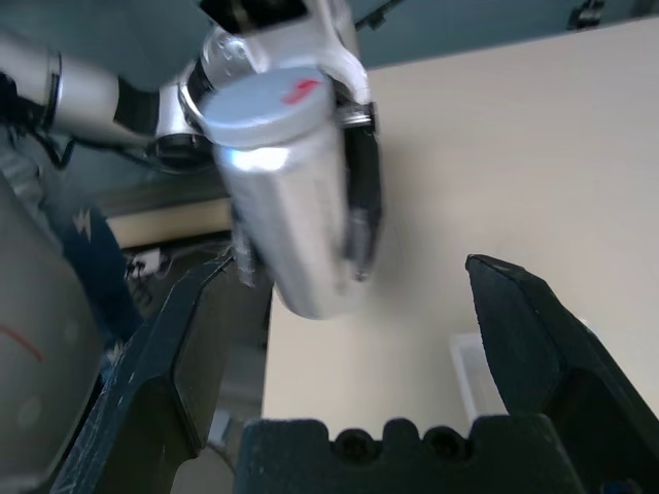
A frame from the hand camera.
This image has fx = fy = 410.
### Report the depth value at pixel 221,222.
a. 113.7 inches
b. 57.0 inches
b

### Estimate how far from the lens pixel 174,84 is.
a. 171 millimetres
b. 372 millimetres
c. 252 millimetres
b

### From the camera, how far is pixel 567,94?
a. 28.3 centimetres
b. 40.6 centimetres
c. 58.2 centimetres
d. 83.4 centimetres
c

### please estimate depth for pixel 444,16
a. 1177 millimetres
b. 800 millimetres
a

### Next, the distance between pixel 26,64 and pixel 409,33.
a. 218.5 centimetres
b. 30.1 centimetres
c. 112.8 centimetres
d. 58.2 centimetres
c

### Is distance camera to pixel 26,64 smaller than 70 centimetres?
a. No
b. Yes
b

